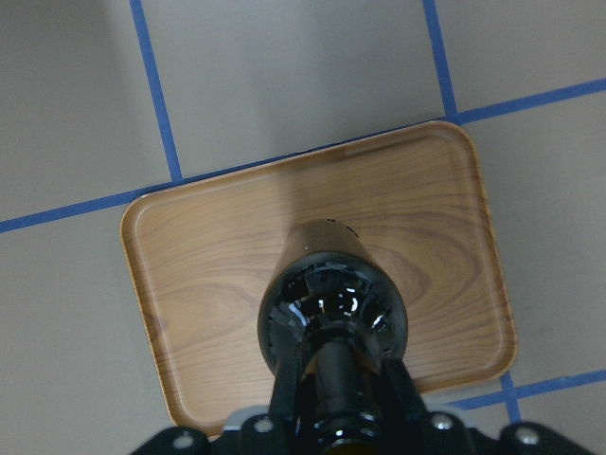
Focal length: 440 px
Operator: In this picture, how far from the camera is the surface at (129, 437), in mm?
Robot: 407 mm
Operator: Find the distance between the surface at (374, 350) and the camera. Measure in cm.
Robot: 17.5 cm
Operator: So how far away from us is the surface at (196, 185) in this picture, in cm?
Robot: 38.3 cm
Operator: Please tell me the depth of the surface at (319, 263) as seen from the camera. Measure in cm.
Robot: 20.6 cm
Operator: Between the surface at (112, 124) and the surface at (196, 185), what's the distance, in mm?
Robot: 93 mm
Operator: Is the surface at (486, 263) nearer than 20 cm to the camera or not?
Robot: no
